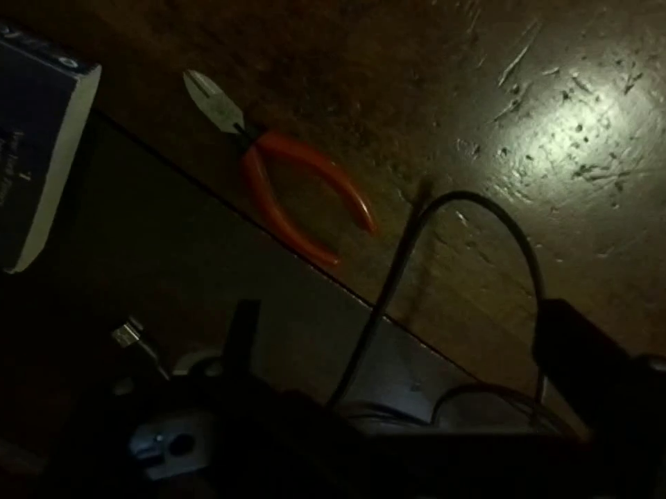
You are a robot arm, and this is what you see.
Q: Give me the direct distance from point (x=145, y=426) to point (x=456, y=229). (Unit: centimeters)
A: 22.4 centimeters
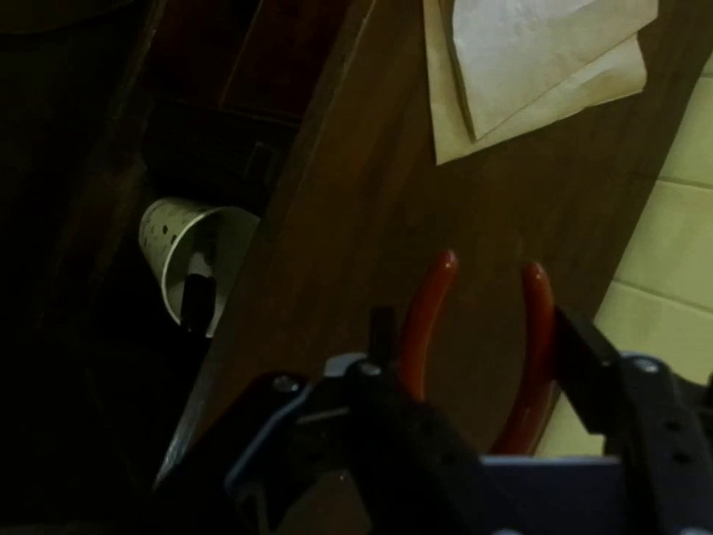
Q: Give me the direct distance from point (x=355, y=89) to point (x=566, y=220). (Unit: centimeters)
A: 18.4 centimeters
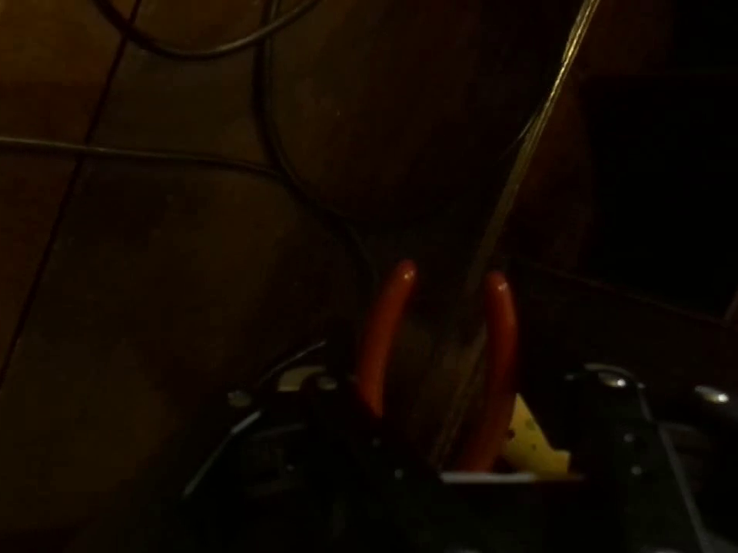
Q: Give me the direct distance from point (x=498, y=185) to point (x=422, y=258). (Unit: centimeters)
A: 6.6 centimeters
